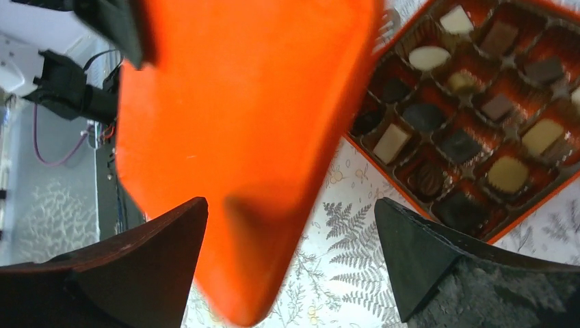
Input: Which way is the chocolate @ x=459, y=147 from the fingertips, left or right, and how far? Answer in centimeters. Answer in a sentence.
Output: The left/right displacement of the chocolate @ x=459, y=147 relative to the tool tip is 15 centimeters to the right.
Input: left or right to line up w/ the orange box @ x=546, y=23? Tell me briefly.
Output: Measured against the claw, the orange box @ x=546, y=23 lies right.
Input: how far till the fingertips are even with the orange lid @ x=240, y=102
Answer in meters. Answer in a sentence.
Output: In the pointing direction, the distance still to close between the jaws and the orange lid @ x=240, y=102 is 0.03 meters.
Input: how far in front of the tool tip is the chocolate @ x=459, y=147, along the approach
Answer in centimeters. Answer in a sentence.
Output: For the fingertips to be even with the chocolate @ x=459, y=147, the arm must advance 10 centimeters.
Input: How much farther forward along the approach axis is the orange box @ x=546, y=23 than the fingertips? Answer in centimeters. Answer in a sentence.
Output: The approach depth from the fingertips to the orange box @ x=546, y=23 is about 15 centimeters.
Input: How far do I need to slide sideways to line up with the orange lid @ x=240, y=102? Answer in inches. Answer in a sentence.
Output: For the fingers to line up with the orange lid @ x=240, y=102, the hand should shift 1 inch to the left.
